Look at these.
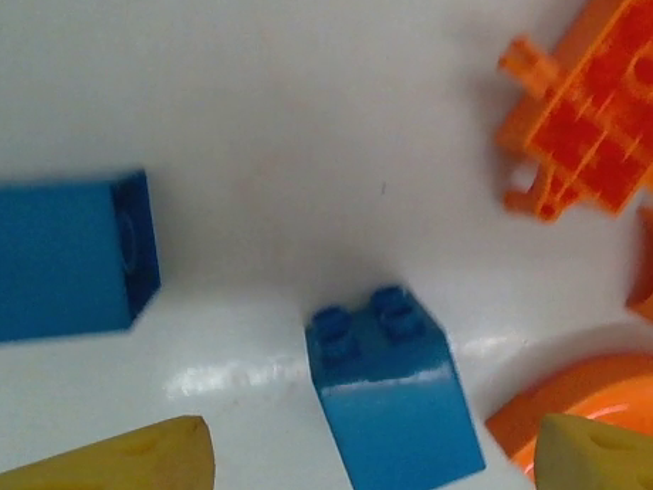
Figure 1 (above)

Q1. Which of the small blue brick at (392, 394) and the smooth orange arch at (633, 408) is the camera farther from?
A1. The smooth orange arch.

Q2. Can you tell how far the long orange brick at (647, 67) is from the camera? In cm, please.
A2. 12.5 cm.

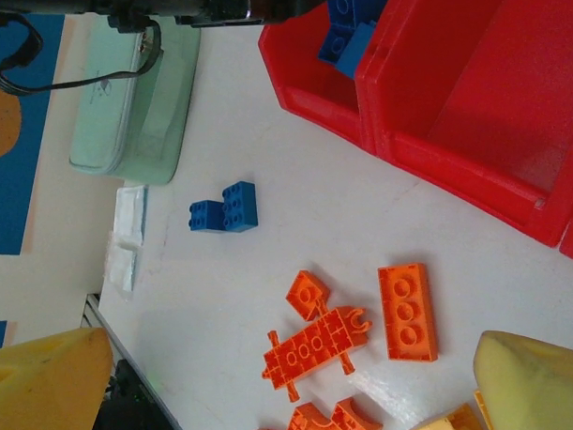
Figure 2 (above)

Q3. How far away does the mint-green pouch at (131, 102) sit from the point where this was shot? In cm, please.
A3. 46.9 cm.

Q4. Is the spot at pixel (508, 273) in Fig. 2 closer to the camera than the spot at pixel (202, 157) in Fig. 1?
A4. No.

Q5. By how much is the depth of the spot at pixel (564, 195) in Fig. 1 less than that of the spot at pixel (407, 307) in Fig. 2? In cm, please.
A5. 12.4 cm.

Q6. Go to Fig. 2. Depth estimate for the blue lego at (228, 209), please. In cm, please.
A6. 39.4 cm.

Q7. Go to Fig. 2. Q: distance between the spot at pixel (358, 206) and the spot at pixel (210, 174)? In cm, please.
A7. 23.2 cm.

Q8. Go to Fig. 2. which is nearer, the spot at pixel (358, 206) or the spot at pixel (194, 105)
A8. The spot at pixel (358, 206).

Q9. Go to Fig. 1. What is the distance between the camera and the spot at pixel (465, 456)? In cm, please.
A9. 13.0 cm.

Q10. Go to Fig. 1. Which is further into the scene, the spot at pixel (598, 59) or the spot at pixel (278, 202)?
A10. The spot at pixel (278, 202).

